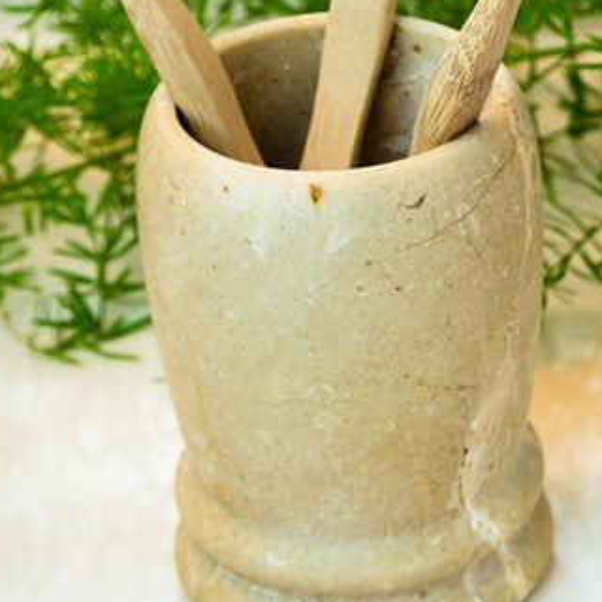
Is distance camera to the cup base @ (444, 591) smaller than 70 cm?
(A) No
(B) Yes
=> (B)
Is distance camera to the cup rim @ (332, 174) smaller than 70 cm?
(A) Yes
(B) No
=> (A)
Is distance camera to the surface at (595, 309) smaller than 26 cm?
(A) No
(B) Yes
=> (A)
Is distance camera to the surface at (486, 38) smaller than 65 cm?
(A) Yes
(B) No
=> (A)
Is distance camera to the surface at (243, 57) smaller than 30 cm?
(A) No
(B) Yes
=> (A)
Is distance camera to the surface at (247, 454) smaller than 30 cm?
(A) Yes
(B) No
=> (B)
